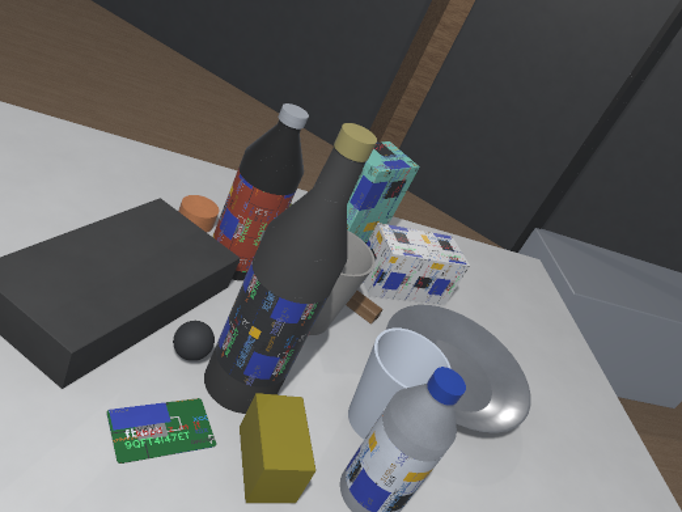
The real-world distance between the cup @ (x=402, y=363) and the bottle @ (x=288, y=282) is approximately 20.8 centimetres.
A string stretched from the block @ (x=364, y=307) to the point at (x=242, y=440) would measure 26.2 centimetres.
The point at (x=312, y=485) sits 60.2 centimetres from the camera.
